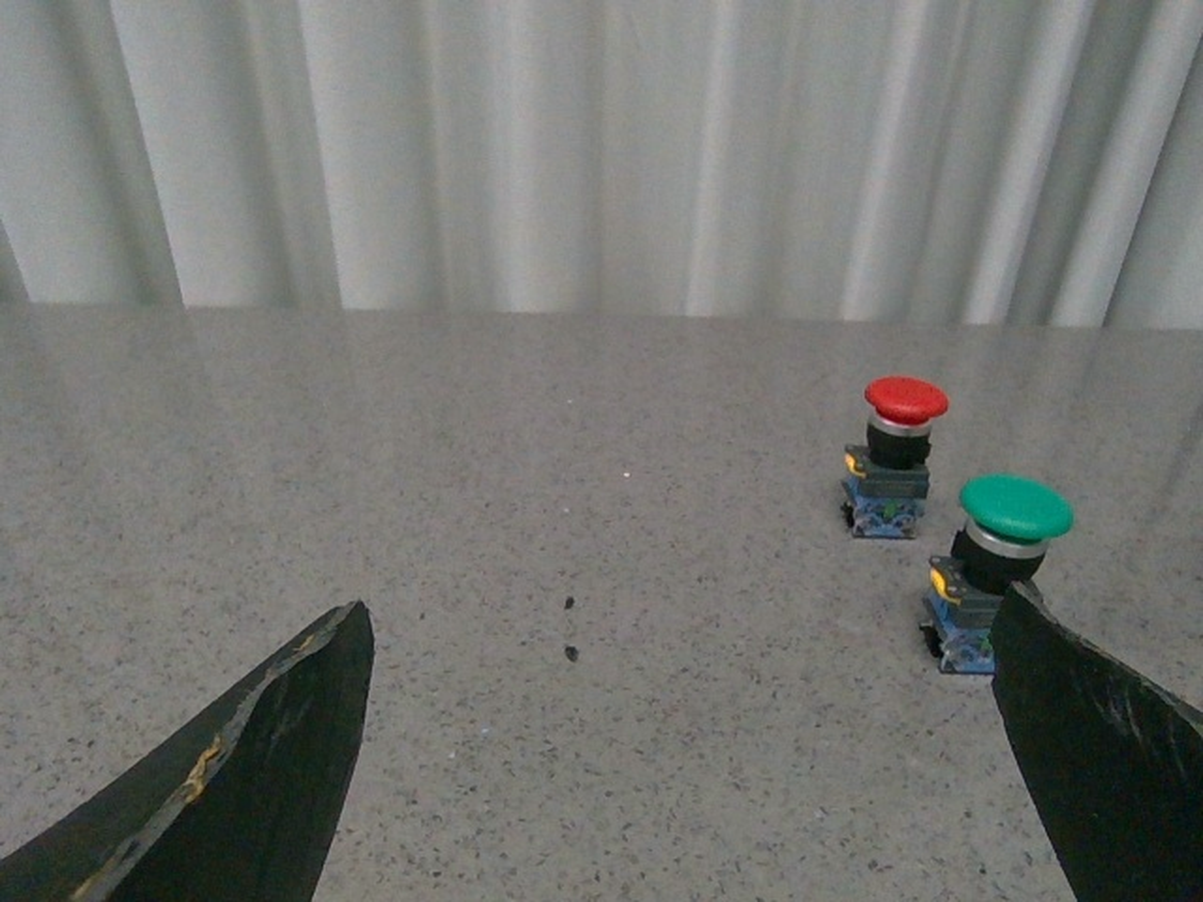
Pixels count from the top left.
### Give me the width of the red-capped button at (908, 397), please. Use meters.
Around 0.04m across.

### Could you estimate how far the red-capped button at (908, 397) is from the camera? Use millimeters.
That's 353mm.

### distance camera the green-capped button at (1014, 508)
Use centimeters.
Roughly 27cm from the viewpoint.

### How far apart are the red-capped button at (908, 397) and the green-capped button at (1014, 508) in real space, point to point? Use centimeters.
Around 9cm, point to point.

